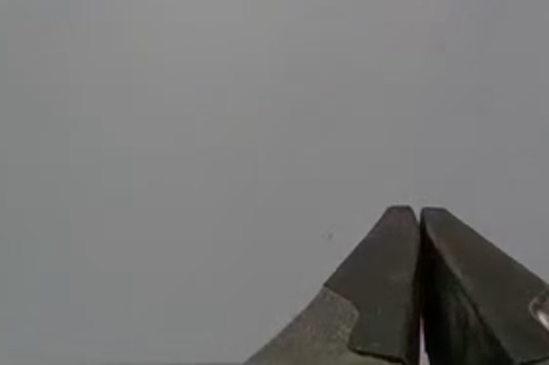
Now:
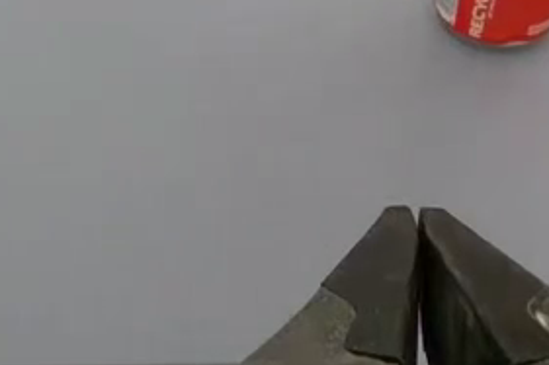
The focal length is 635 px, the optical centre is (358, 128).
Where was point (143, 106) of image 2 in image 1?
out of view
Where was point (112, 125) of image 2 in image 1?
[138, 13]
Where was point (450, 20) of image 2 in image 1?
out of view
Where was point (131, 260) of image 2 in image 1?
[174, 144]
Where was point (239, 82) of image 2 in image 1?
out of view
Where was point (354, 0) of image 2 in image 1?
out of view
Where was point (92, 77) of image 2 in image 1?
out of view
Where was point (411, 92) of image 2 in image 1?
out of view
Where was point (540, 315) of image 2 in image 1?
on the gripper
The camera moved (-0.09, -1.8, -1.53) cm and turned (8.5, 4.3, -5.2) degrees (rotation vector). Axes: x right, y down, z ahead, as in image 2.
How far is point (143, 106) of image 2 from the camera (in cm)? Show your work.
Match in image 1: out of view, so can't triangulate
Estimated depth: about 29.5 cm
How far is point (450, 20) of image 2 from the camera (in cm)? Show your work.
Match in image 1: out of view, so can't triangulate
Estimated depth: about 31.5 cm
